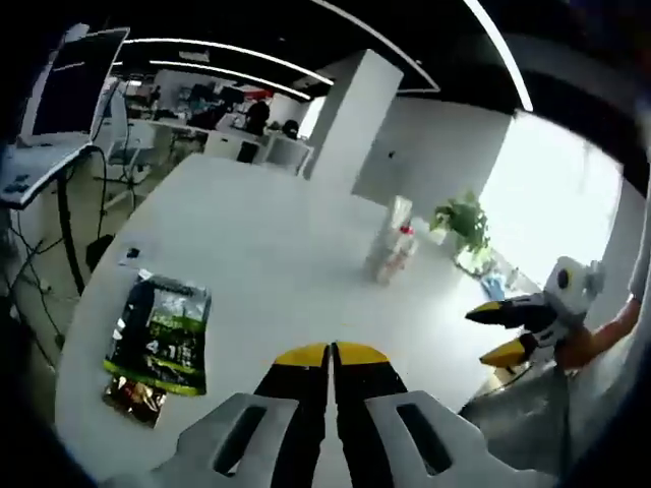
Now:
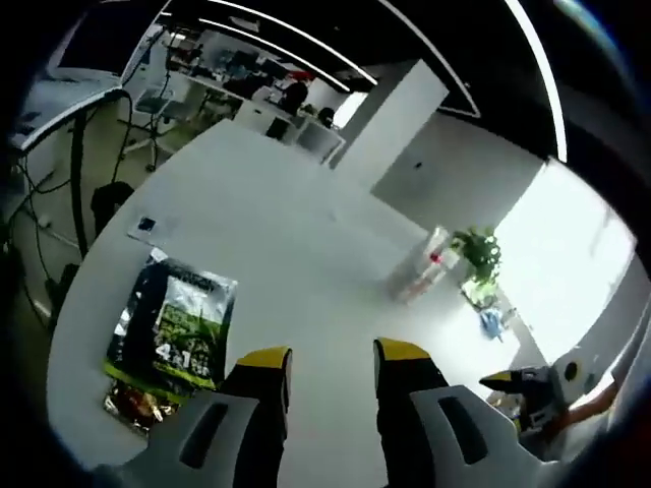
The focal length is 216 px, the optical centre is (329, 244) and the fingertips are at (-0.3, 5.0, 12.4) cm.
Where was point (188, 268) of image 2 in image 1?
[171, 281]
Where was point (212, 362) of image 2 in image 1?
[193, 352]
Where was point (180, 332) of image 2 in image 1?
[166, 331]
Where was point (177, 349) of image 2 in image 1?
[164, 344]
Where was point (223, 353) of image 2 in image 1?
[202, 343]
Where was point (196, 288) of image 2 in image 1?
[179, 294]
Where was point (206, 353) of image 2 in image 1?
[189, 345]
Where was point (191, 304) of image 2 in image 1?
[174, 307]
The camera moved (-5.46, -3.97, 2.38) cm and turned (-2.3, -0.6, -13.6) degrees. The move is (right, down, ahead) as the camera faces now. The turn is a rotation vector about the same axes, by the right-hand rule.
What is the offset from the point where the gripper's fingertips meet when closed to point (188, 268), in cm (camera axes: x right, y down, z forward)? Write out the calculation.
In image 1: (171, 281)
Lens distortion: too large to triangulate
Depth by eye ≈ 21.6 cm
Right of the camera ≈ -16.8 cm
Down from the camera ≈ 2.9 cm
From the fingertips = (right, down, depth) - fingertips = (-16.8, 2.9, 21.6) - (-0.3, 5.0, 12.4) = (-16.5, -2.1, 9.2) cm
Between the fingers? no
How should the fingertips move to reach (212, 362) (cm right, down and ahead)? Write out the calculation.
In image 1: (193, 352)
Lens distortion: too large to triangulate
Depth by eye ≈ 15.8 cm
Right of the camera ≈ -11.0 cm
Down from the camera ≈ 11.1 cm
From the fingertips = (right, down, depth) - fingertips = (-11.0, 11.1, 15.8) - (-0.3, 5.0, 12.4) = (-10.7, 6.1, 3.4) cm
Between the fingers? no
